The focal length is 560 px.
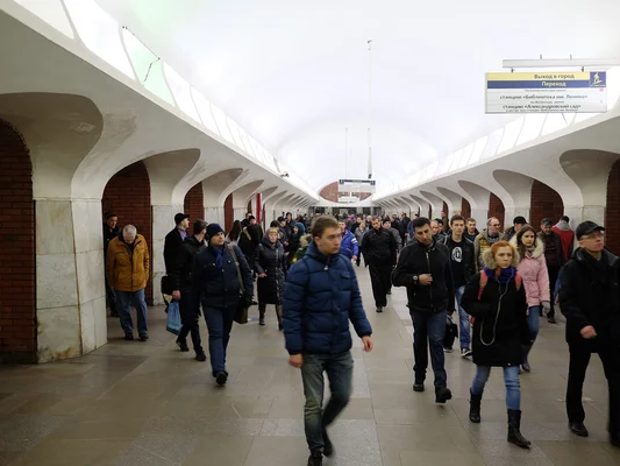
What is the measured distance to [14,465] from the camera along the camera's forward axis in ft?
12.0

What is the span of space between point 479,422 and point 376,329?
3844mm

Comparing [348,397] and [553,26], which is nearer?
[348,397]

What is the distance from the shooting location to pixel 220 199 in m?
14.9

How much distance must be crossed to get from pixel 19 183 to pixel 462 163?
1439 centimetres

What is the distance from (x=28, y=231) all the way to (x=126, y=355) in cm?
180

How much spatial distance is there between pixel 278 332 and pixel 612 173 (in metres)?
6.67

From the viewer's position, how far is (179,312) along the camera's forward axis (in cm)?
728

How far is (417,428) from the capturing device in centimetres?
430

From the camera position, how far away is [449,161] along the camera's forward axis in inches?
822

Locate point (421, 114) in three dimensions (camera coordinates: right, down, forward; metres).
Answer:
(3.71, -3.92, 18.65)

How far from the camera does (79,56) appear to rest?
433cm

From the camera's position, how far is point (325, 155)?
36.0 metres

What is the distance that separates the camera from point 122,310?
294 inches

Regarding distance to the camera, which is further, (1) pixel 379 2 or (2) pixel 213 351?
(1) pixel 379 2

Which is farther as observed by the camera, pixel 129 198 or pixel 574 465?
pixel 129 198

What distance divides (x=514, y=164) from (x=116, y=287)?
30.1ft

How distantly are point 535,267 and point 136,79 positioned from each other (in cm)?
473

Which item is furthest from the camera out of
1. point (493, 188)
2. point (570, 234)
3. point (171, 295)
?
point (493, 188)

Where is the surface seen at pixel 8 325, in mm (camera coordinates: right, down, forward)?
(-3386, 1040, 6237)

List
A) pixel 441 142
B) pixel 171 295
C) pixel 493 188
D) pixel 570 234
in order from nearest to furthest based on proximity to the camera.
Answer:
pixel 171 295, pixel 570 234, pixel 493 188, pixel 441 142

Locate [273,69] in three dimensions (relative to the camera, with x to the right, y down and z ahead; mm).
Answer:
(-793, -3589, 12278)

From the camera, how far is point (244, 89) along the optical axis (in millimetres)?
12767
